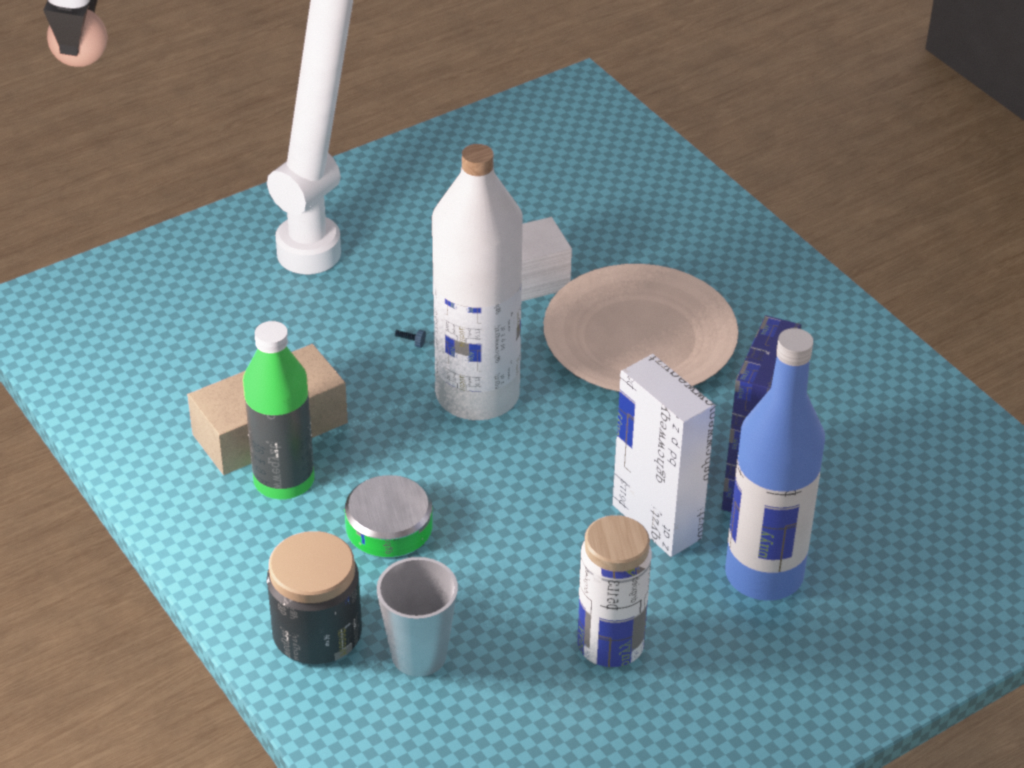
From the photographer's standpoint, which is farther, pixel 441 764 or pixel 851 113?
pixel 851 113

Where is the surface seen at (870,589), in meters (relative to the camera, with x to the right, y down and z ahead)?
(0.343, 0.197, 2.091)

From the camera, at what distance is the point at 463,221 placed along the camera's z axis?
2.090 metres

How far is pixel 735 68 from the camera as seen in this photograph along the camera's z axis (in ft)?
12.569

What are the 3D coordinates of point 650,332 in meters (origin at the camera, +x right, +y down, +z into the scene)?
(0.149, -0.055, 2.349)

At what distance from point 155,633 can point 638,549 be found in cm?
113.8

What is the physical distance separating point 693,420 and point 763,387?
0.269ft

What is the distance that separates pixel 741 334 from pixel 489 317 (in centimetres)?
33.3

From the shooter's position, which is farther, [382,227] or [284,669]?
[382,227]

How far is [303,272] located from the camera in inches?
94.94

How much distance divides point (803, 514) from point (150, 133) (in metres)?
1.961

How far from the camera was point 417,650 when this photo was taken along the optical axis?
1.975 metres

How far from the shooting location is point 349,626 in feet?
6.556

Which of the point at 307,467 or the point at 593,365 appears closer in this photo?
the point at 307,467

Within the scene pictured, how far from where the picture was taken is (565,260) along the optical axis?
2.373 metres

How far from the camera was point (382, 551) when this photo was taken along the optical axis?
2.103 m

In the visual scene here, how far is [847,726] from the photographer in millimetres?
1972
